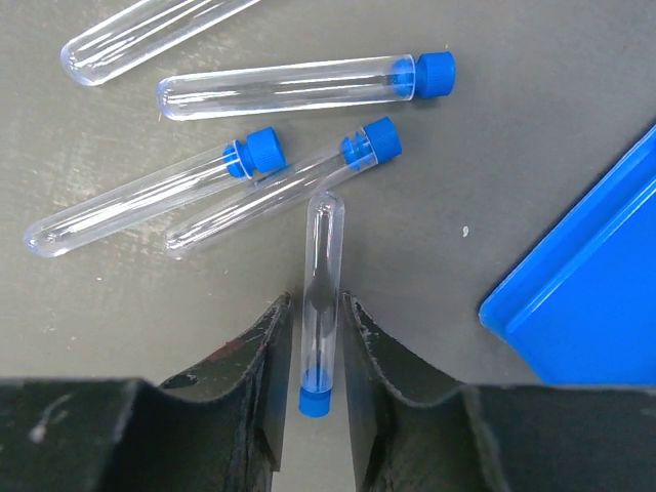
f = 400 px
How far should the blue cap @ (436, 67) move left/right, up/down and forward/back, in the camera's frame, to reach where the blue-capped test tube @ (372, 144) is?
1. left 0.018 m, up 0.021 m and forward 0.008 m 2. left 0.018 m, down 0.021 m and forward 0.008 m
2
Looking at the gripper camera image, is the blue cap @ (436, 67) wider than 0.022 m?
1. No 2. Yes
1
